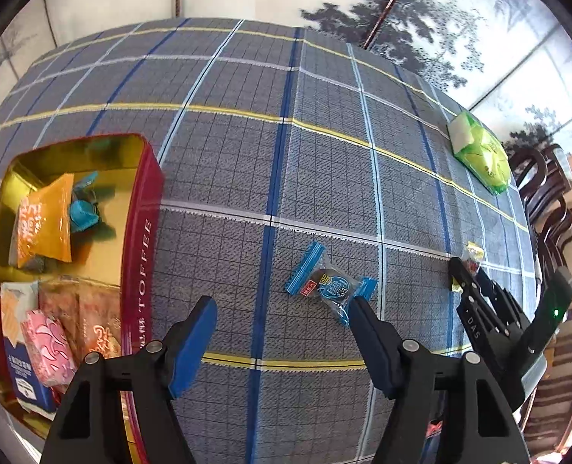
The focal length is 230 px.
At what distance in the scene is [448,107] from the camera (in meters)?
0.358

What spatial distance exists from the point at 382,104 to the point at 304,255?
10.04 inches

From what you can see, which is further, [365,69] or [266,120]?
[365,69]

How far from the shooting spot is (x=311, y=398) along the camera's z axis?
147 mm

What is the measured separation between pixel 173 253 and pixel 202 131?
0.384 feet

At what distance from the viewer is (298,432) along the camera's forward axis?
0.134 m

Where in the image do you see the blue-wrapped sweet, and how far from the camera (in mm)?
[329,287], 171 mm

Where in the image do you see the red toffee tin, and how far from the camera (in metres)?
[140, 255], 0.125 metres

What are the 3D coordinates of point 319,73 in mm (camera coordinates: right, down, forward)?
(47, -218, 265)

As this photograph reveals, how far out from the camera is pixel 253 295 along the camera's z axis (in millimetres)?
163

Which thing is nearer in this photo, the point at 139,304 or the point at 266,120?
the point at 139,304

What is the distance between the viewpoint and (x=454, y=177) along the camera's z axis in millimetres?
272

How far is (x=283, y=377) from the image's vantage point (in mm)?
148

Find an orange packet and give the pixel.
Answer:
(45, 221)

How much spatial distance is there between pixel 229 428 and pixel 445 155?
1.385 ft

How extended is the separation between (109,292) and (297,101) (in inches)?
9.98

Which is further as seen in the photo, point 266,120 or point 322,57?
point 322,57

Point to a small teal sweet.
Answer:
(82,213)

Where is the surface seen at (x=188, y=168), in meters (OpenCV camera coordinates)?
(-0.082, -0.054, 0.180)

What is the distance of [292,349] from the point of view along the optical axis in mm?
156

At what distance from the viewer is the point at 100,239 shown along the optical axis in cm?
14.4
